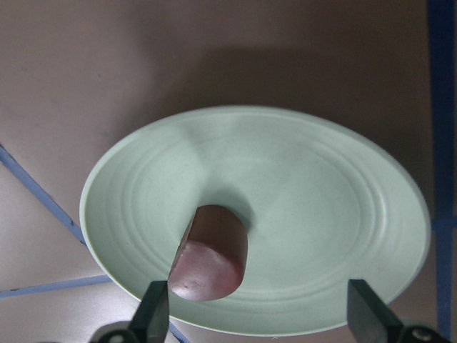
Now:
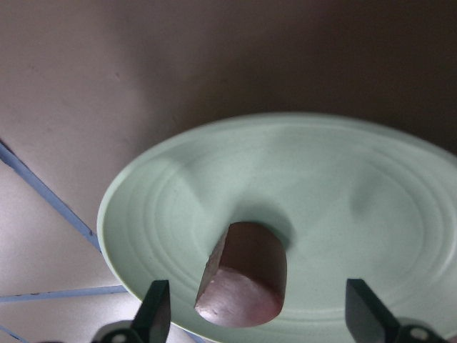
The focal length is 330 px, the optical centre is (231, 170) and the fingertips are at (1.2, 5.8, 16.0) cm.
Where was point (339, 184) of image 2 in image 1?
[287, 169]
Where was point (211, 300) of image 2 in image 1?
[181, 274]
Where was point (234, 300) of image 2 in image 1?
[201, 271]
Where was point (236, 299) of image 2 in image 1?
[203, 270]
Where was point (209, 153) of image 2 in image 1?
[178, 143]
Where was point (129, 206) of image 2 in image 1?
[108, 193]
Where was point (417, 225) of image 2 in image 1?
[354, 204]
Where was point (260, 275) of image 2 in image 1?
[223, 247]
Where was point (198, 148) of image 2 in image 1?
[168, 138]
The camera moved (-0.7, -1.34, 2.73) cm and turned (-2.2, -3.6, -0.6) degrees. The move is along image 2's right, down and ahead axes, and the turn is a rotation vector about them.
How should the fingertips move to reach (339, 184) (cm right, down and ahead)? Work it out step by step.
In image 1: (287, 169)
Lens distortion: small
Corrected for the turn = (287, 169) rotated by (2.2, 3.6, 0.6) degrees = (309, 157)
Parallax in x = 309 - 339 = -30 px
Pixels from centre = 309 - 231 = 78 px
Depth = (focal length × move right - pixels from centre × move ahead) / parallax = (330 × (-0.7) - 78 × 2.73) / (-30) = (-231 - 212.94) / (-30) = -443.94 / (-30) = 14.8 cm
Right of the camera = (x - centre x) × depth / focal length = (339 - 231) × 14.8 / 330 = 4.8 cm
Down from the camera = (y - centre y) × depth / focal length = (184 - 170) × 14.8 / 330 = 0.6 cm
Offset = (right, down, depth) - fingertips = (4.8, 0.6, 14.8) - (1.2, 5.8, 16.0) = (3.6, -5.2, -1.2) cm
Would the fingertips close on that exact spot? no
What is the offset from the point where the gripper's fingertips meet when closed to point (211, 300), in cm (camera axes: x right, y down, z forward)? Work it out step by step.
In image 1: (181, 274)
Lens distortion: small
Corrected for the turn = (181, 274) rotated by (2.2, 3.6, 0.6) degrees = (201, 259)
Parallax in y = 259 - 300 = -41 px
Pixels from centre = 259 - 170 = 89 px
Depth = (focal length × move down - pixels from centre × move ahead) / parallax = (330 × (-1.34) - 89 × 2.73) / (-41) = (-442.2 - 242.97) / (-41) = -685.17 / (-41) = 16.7 cm
Right of the camera = (x - centre x) × depth / focal length = (211 - 231) × 16.7 / 330 = -1.0 cm
Down from the camera = (y - centre y) × depth / focal length = (300 - 170) × 16.7 / 330 = 6.6 cm
Offset = (right, down, depth) - fingertips = (-1.0, 6.6, 16.7) - (1.2, 5.8, 16.0) = (-2.2, 0.8, 0.7) cm
Would the fingertips close on that exact spot? maybe
